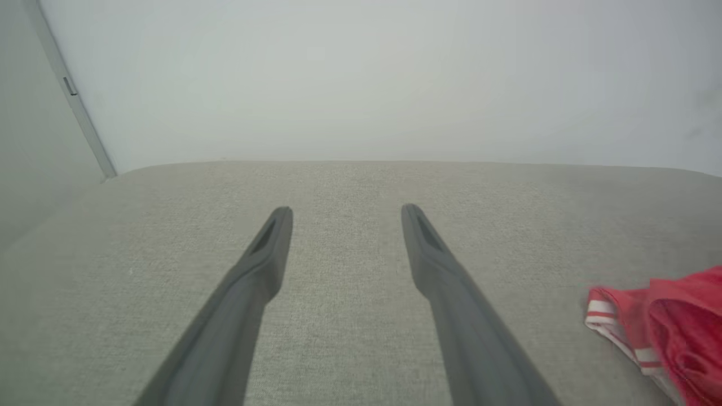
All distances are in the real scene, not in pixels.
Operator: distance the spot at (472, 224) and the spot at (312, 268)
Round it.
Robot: approximately 18 centimeters
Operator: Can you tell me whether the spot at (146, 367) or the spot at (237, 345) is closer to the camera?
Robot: the spot at (237, 345)
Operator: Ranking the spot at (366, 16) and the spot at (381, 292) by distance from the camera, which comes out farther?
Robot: the spot at (366, 16)
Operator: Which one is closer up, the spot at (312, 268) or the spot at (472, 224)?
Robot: the spot at (312, 268)
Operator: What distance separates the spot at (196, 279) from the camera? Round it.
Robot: approximately 23 centimeters
